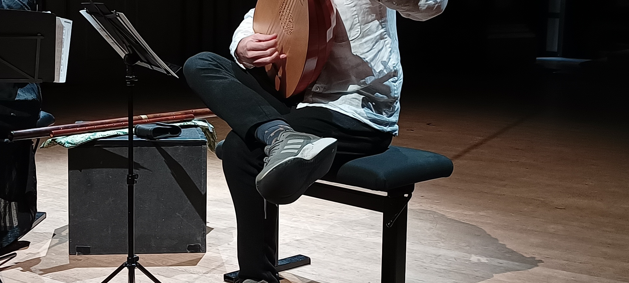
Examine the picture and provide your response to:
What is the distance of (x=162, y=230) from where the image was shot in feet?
9.62

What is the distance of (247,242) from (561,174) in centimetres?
249

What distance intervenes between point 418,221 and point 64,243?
1.33 metres

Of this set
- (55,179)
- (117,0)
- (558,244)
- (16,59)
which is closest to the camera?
(16,59)

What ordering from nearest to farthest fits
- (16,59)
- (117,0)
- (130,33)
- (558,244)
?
(130,33) → (16,59) → (558,244) → (117,0)

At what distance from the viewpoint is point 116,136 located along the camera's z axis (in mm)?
2870

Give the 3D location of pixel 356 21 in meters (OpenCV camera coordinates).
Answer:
(0.11, -0.31, 2.39)

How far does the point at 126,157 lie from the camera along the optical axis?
2.84m

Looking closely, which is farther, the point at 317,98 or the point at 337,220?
the point at 337,220

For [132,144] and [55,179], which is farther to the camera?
[55,179]

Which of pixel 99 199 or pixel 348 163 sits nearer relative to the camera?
pixel 348 163

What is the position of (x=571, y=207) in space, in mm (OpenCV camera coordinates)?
(1017, 261, 3824)

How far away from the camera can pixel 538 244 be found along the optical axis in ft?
10.7

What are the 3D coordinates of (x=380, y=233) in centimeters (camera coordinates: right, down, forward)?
(24, 33, 338)

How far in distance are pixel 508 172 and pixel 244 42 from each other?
244cm

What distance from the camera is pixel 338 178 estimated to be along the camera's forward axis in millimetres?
2337

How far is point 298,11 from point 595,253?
149cm

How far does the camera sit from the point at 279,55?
2.34 meters

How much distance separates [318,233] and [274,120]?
1.08 metres

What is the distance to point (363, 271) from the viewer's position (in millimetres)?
2876

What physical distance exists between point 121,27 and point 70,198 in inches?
37.8

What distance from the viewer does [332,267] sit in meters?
2.90

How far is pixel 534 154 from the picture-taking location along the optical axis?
5019mm
